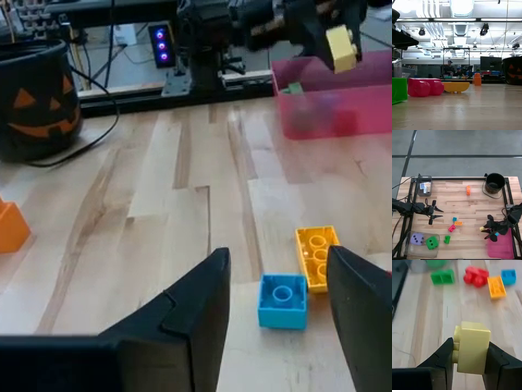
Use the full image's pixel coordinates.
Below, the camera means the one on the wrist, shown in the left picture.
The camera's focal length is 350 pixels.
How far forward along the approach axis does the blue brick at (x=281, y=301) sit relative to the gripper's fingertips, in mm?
100
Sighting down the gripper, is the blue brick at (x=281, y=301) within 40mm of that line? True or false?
False
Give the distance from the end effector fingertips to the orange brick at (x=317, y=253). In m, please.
0.167
